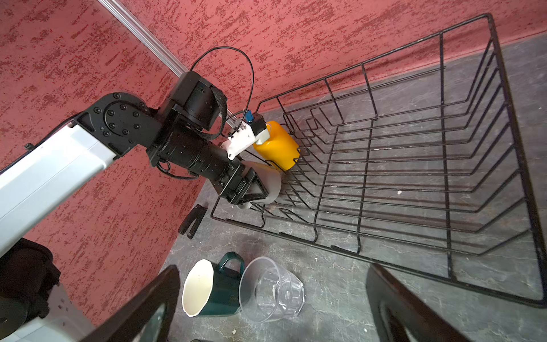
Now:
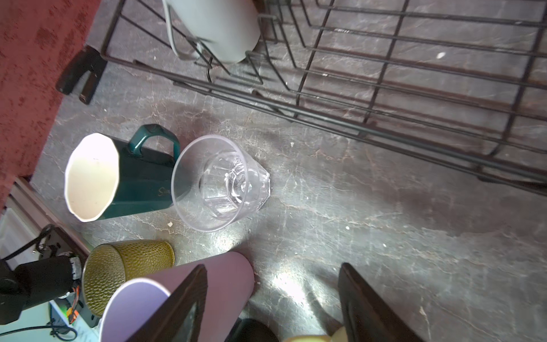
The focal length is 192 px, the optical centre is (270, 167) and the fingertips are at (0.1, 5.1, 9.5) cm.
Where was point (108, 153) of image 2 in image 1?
[206, 271]
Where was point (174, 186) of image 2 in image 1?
[240, 295]
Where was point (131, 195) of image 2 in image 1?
[216, 299]
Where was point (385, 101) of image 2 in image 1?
[372, 224]
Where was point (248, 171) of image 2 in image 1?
[288, 283]
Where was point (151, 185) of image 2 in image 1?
[226, 293]
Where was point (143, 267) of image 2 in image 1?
out of view
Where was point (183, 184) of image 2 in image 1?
[245, 293]
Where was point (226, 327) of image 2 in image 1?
out of view
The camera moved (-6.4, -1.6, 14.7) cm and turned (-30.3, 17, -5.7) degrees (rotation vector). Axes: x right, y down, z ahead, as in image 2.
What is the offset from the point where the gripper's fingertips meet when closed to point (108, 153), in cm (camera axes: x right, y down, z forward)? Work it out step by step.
Match in image 1: (206, 271)
Lens distortion: small
Without the rotation = (206, 271) rotated by (30.3, -17, 5.7) degrees = (140, 157)
Parallax in x = 140 - 108 = 32 px
Pixels from centre = 140 - 270 = -130 px
Depth = (focal length * move right - pixels from centre * move ahead) / parallax = (192 * (-6.4) - (-130) * 14.7) / 32 = (-1228.8 - (-1911)) / 32 = 682.2 / 32 = 21.3 cm
Right of the camera = (x - centre x) * depth / focal length = (108 - 270) * 21.3 / 192 = -18.0 cm
Down from the camera = (y - centre y) * depth / focal length = (153 - 167) * 21.3 / 192 = -1.6 cm
Offset = (right, down, depth) - fingertips = (-18.0, -1.6, 21.3) - (0.1, 5.1, 9.5) = (-18.1, -6.7, 11.8) cm
Would the fingertips close on that exact spot? no
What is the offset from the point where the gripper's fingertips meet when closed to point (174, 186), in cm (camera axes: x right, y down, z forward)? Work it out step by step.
Match in image 1: (240, 295)
Lens distortion: small, but non-square pixels can throw off triangulation
Estimated depth: about 18.9 cm
Right of the camera = (x - centre x) * depth / focal length = (174 - 270) * 18.9 / 192 = -9.4 cm
Down from the camera = (y - centre y) * depth / focal length = (186 - 167) * 18.9 / 192 = 1.9 cm
Offset = (right, down, depth) - fingertips = (-9.4, 1.9, 18.9) - (0.1, 5.1, 9.5) = (-9.5, -3.2, 9.4) cm
Would the fingertips close on that exact spot? no
